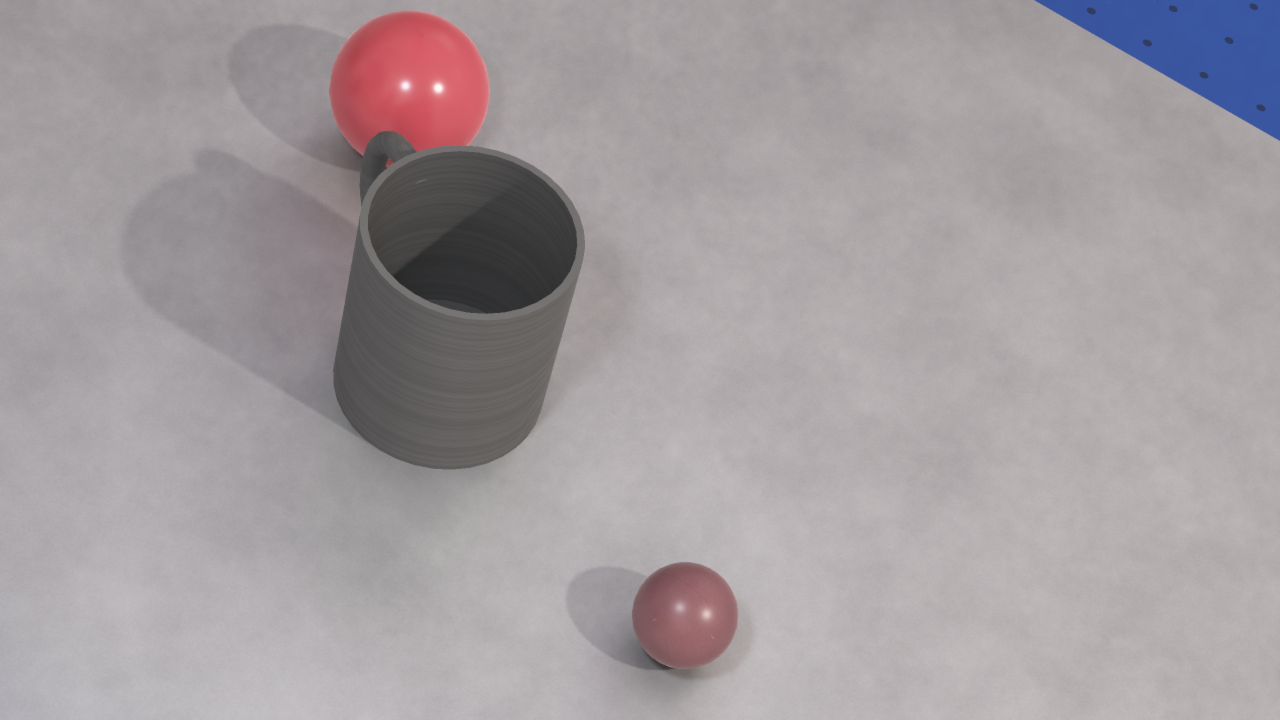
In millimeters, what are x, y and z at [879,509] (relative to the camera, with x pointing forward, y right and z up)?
(1071, 96, -60)

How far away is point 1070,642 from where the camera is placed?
104.9cm

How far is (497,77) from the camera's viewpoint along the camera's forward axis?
1.175m

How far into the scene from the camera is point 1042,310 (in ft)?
3.786

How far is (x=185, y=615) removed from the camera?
38.54 inches

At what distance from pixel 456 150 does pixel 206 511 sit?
0.166 m

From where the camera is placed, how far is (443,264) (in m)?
1.069

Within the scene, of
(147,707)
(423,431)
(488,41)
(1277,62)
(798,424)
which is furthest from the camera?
(1277,62)

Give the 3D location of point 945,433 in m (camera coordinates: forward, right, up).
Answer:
(1.102, 0.126, -0.030)

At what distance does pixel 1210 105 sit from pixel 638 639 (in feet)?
1.430

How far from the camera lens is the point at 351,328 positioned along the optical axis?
101.4cm

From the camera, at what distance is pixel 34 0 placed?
114.9 cm

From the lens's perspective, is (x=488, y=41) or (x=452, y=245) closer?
(x=452, y=245)

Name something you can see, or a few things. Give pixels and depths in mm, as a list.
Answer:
- ball (685,615): 978 mm

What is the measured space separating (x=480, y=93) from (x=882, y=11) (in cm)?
23.9

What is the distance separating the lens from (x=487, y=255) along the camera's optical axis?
1062mm

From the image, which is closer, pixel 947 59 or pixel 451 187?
pixel 451 187

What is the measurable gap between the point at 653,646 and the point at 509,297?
168mm
